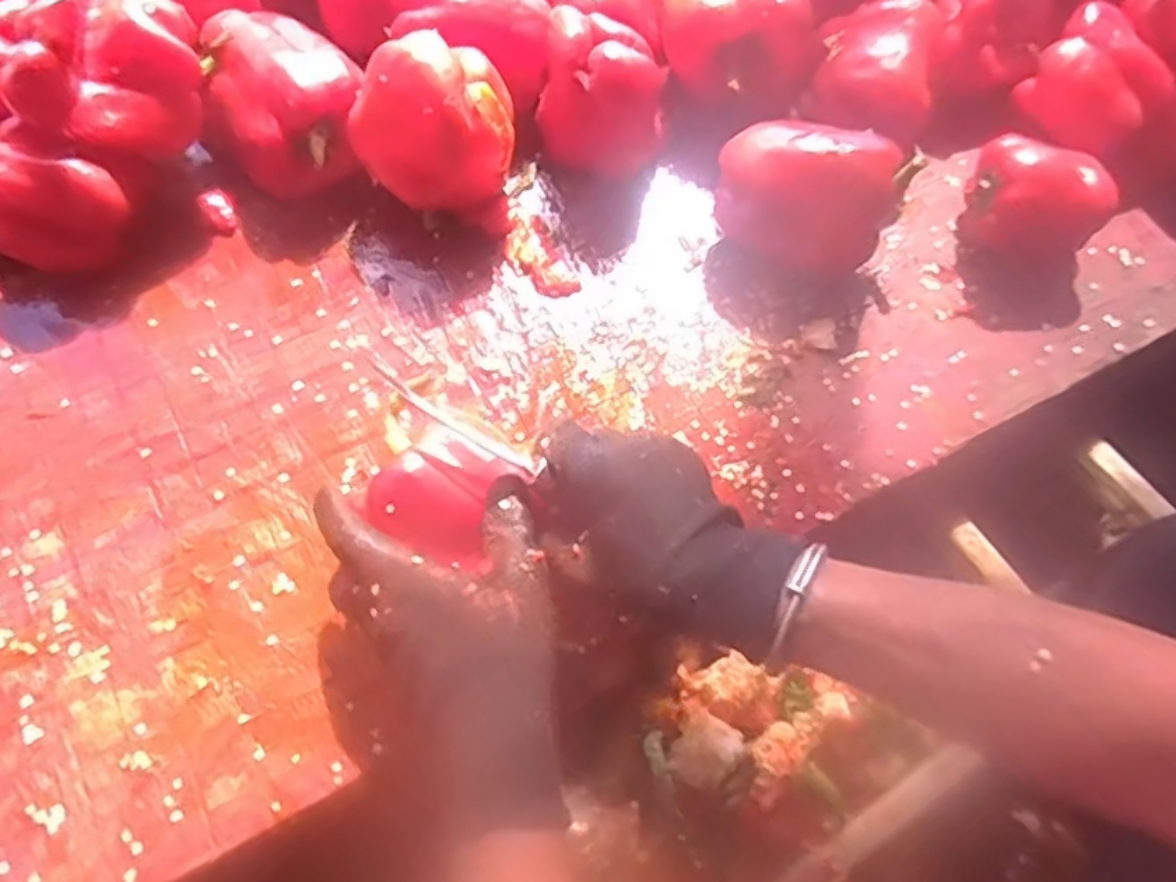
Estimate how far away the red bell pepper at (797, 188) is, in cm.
52.0
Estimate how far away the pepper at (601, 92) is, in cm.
54.5
